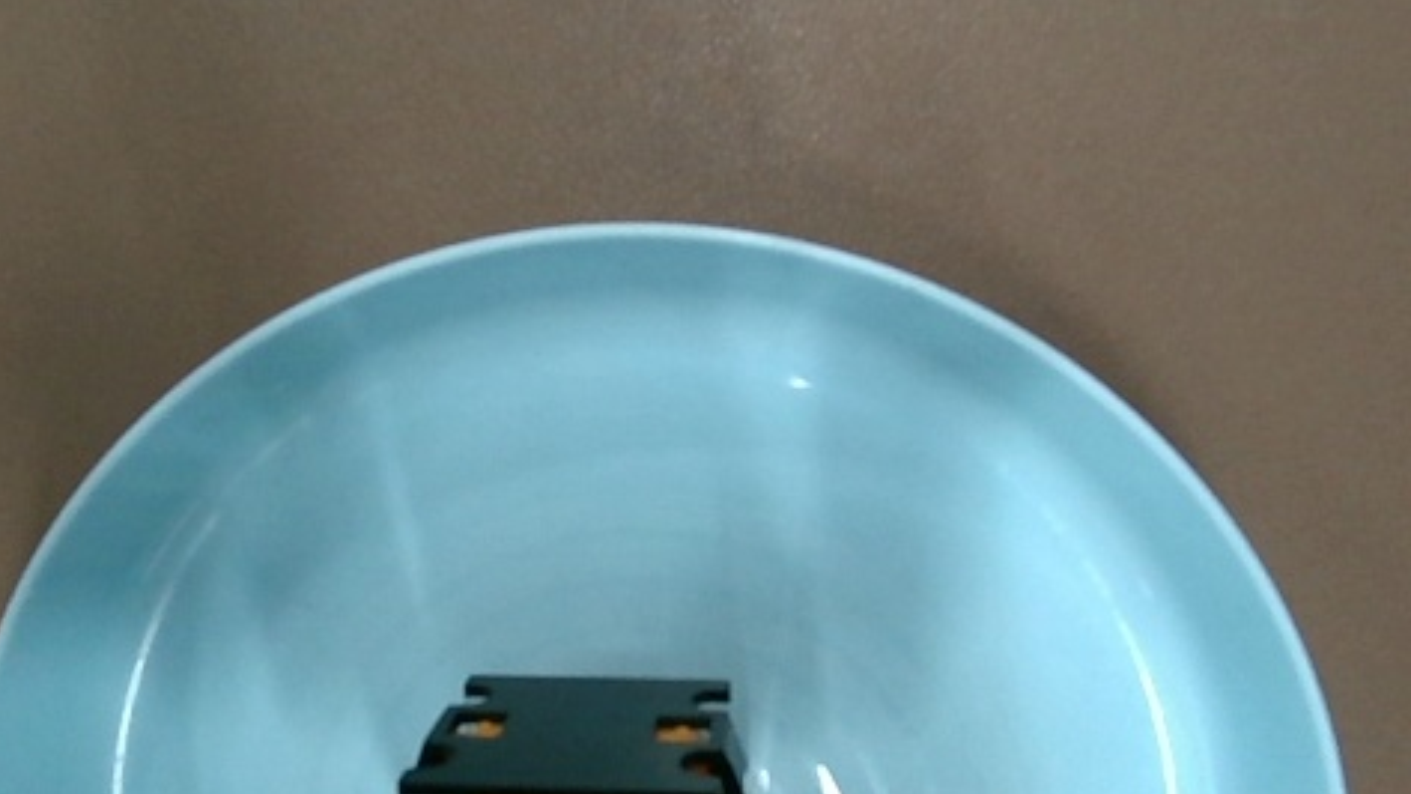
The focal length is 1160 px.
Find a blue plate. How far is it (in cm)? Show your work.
Pixel: (627, 449)
Edges: (28, 574), (1321, 709)
Apparent size = √((1321 - 28)² + (709 - 574)²) = 1300 px
Physical size ≈ 16.7 cm
Depth = focal length × physical size / apparent size = 1160 × 16.7 / 1300 = 14.9 cm
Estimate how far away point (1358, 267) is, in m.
0.155
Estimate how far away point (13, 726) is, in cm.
15.7
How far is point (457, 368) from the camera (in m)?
0.155
